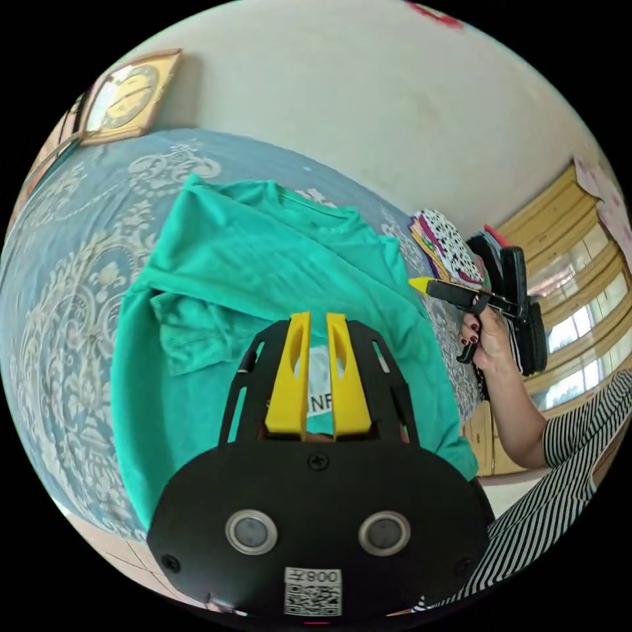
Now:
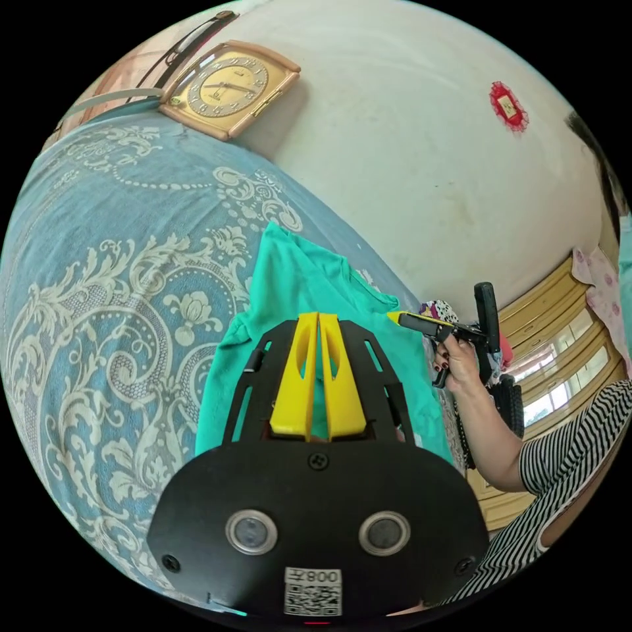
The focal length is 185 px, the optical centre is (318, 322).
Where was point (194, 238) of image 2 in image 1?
[109, 227]
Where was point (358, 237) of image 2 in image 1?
[308, 160]
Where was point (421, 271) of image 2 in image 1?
[399, 181]
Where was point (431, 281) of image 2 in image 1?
[415, 190]
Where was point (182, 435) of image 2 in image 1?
[99, 362]
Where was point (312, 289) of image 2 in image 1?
[216, 221]
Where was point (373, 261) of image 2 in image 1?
[329, 179]
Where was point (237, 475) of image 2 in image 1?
on the gripper
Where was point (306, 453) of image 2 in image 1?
on the gripper
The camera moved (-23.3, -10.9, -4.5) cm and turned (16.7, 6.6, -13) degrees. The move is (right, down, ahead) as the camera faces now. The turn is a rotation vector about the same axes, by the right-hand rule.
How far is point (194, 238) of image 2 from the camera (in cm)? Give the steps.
In image 1: (109, 227)
Lens distortion: too large to triangulate
Depth by eye ≈ 28.4 cm
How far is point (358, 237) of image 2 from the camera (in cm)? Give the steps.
In image 1: (308, 160)
Lens distortion: too large to triangulate
Depth by eye ≈ 106.7 cm
